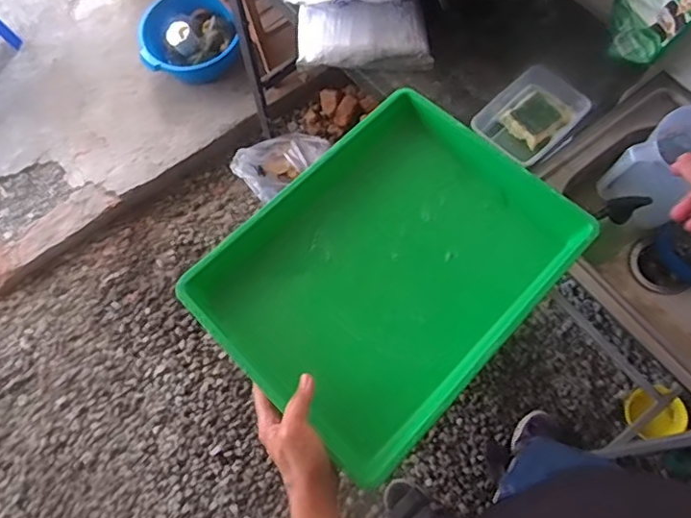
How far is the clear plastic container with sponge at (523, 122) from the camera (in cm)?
92.5
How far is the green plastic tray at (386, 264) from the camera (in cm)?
68.1
